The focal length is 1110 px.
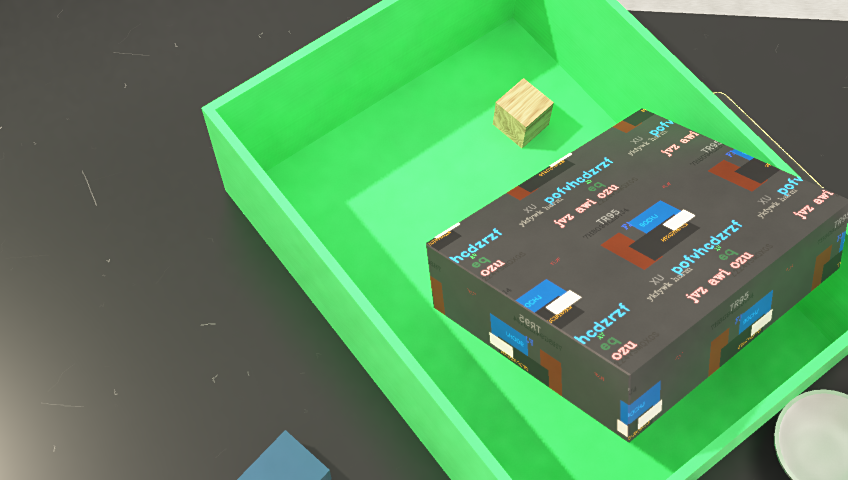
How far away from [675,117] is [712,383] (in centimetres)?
20.2

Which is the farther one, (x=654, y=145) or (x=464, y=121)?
(x=464, y=121)

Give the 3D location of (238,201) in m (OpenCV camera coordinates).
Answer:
(-0.145, -0.030, 0.871)

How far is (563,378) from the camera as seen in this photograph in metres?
0.68

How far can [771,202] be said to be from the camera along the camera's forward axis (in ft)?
2.39

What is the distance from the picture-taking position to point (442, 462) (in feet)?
2.56

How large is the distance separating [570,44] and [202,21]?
1.044 feet

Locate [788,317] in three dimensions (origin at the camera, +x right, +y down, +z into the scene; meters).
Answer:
(0.278, 0.059, 0.848)

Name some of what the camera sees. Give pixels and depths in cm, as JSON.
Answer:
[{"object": "block", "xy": [522, 113], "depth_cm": 88.6}]

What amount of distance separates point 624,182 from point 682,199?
0.04 metres

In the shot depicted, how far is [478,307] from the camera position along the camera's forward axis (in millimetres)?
716

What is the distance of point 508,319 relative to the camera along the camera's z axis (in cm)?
69.4

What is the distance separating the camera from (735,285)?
2.195ft

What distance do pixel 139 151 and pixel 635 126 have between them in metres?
0.40

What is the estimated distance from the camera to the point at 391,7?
83.0 centimetres

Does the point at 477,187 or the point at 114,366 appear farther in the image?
the point at 477,187

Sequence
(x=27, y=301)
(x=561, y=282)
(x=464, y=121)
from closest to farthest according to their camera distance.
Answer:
1. (x=561, y=282)
2. (x=27, y=301)
3. (x=464, y=121)

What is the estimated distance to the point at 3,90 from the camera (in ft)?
3.05
